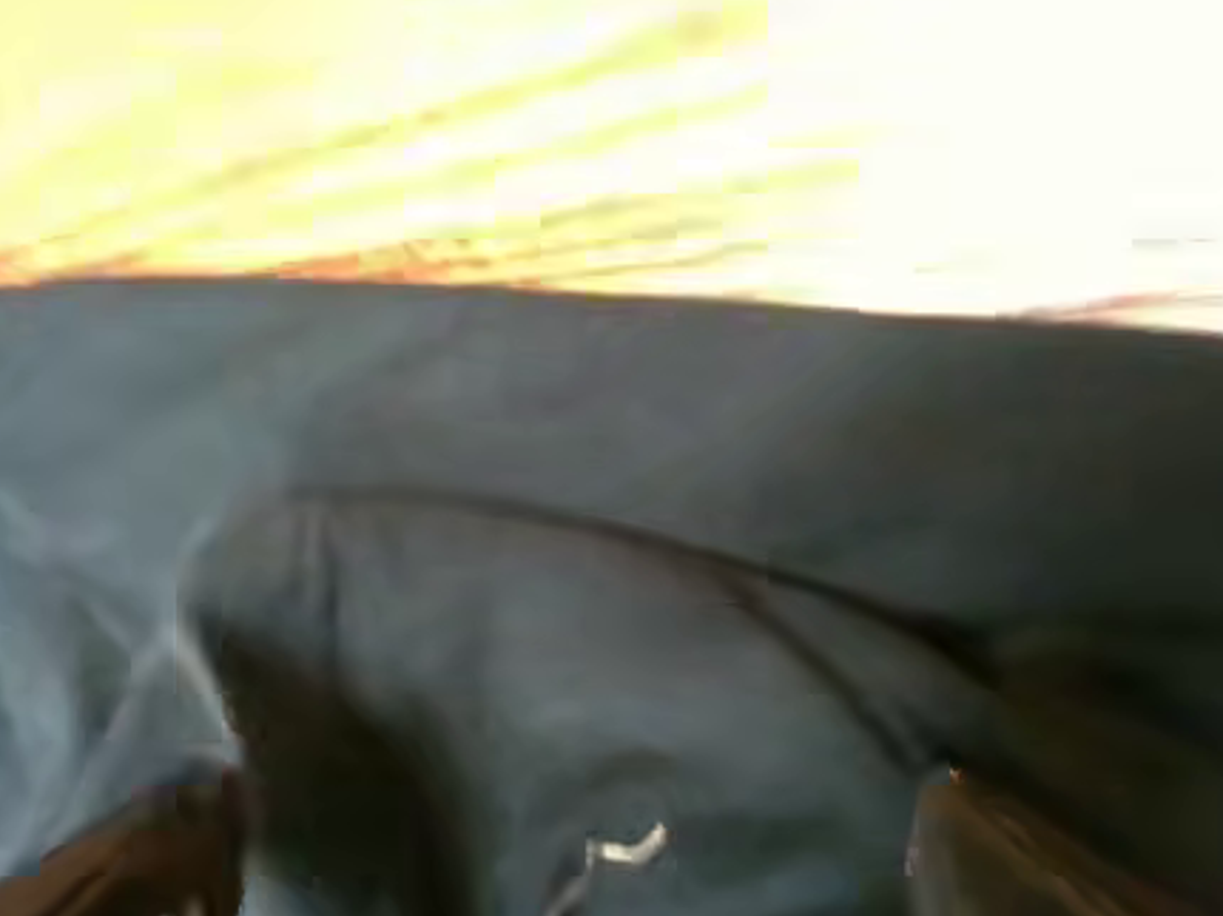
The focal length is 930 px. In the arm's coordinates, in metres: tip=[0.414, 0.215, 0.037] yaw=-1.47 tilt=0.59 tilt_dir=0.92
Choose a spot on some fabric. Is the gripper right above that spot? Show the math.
Fabric: at (581, 573)
Where the gripper would land: (704, 707)
Error right in the image ~ -0.020 m
Error up in the image ~ 0.018 m
Image right, in the arm's axes = (cos(yaw), sin(yaw)) = (cos(-1.47), sin(-1.47)) = (0.101, -0.995)
Image up, in the arm's axes = (-sin(yaw), cos(yaw)) = (0.995, 0.101)
Move = error right * image right + error up * image up = -0.020 * (0.101, -0.995) + 0.018 * (0.995, 0.101) = (0.016, 0.022) m
Goal = tip + move = (0.414, 0.215) + (0.016, 0.022) = (0.430, 0.237) m
Length of the move = sqrt(0.016**2 + 0.022**2) = 0.027 m
Lined up (within 0.02 m)? 0.027 >= 0.02, so no
